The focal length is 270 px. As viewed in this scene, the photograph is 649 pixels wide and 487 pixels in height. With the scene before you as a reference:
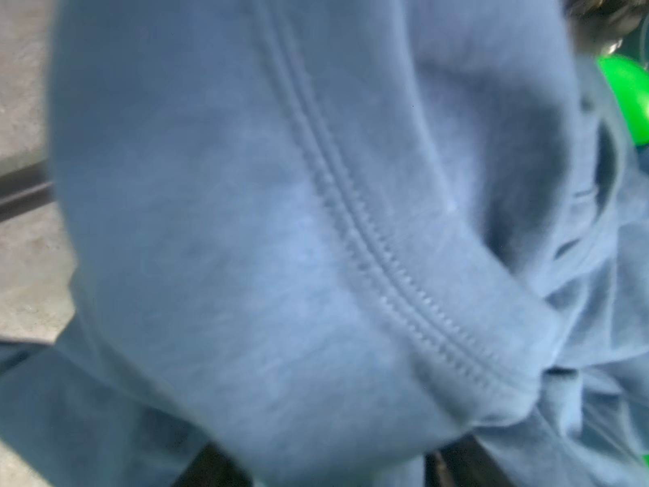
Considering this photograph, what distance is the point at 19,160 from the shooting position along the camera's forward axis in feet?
0.60

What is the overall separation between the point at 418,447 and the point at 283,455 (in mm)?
29

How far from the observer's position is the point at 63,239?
0.612 feet

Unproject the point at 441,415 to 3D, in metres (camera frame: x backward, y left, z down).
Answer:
(-0.060, -0.027, 0.036)

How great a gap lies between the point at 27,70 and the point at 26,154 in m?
0.05

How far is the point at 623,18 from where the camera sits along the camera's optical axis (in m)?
0.29

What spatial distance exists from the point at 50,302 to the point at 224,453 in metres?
0.20

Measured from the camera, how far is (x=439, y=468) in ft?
0.19

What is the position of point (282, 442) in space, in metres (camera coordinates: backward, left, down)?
(-0.057, 0.009, 0.039)

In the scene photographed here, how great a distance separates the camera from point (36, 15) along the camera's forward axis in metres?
0.19

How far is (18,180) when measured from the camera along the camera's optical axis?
0.17 metres

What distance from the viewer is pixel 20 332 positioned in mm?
179

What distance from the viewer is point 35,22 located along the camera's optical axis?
0.619 feet

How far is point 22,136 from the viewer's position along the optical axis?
0.604ft

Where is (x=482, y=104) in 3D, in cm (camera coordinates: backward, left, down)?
(-5.4, -3.2, -2.6)
